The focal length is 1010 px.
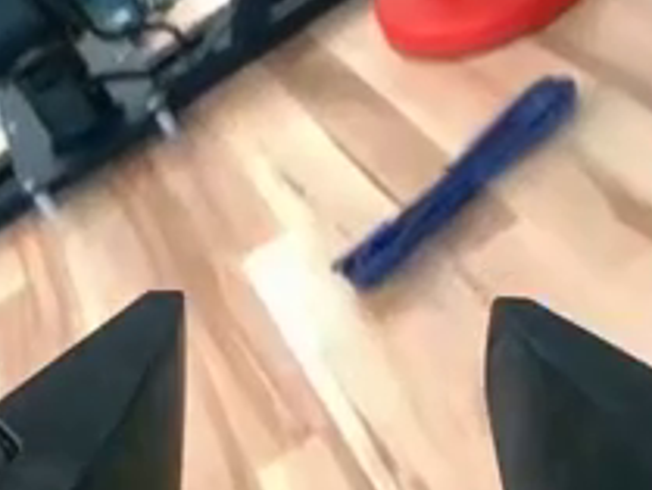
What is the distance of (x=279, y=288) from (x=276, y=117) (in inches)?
6.81

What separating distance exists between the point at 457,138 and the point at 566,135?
6.6 centimetres

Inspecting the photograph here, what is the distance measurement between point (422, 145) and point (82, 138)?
0.921 feet

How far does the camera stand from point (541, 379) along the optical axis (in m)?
0.092

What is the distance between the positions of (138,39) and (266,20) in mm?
126

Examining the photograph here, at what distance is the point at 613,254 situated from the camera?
18.75 inches

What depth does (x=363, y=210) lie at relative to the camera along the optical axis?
579 mm

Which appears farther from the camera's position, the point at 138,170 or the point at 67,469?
the point at 138,170

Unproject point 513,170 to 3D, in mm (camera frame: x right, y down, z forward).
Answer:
(99, -41, 548)

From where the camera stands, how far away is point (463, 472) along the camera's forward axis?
1.403 ft

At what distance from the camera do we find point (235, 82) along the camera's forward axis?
2.472ft

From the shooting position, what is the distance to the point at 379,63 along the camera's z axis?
683 millimetres

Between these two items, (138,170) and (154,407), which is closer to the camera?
(154,407)

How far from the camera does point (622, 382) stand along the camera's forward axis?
0.085 m

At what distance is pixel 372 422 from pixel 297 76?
12.88 inches

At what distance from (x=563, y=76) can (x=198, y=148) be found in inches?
10.51

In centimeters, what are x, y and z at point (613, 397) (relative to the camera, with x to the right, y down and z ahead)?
(2.3, 1.2, 8.2)

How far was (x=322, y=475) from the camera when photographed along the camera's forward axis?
18.01 inches

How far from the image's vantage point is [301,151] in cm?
64.9

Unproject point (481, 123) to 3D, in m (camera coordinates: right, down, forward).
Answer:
(0.089, -0.071, 0.588)
